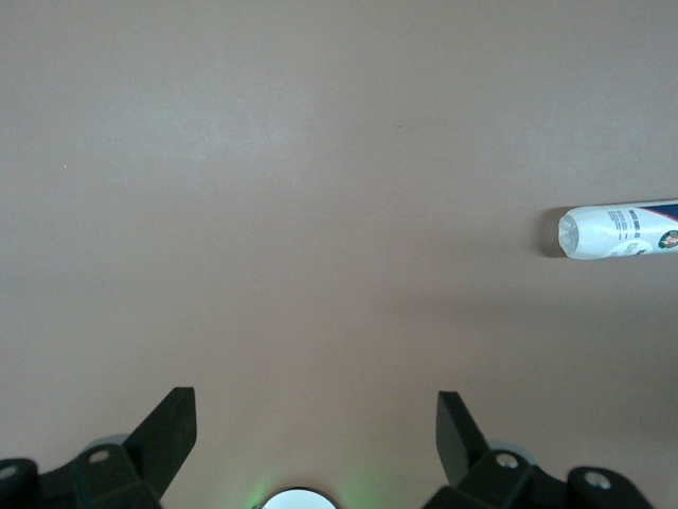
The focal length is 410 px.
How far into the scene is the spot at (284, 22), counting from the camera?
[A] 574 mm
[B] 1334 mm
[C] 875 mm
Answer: A
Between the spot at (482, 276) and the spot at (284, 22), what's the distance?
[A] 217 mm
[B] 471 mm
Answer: B
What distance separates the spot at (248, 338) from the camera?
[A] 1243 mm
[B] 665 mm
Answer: B
